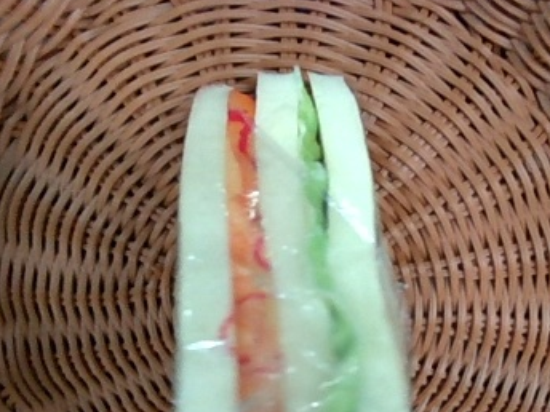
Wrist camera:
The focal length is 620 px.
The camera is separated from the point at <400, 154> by 20.3 centimetres.
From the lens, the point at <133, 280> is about 22.6 centimetres away.
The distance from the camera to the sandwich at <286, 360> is 13.8 centimetres.
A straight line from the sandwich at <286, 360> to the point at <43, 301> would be 12.2 centimetres long.
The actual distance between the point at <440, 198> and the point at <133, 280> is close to 11.1 centimetres.
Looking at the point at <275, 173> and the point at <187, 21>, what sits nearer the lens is the point at <275, 173>.
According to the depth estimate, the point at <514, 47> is 19.1 centimetres from the camera.
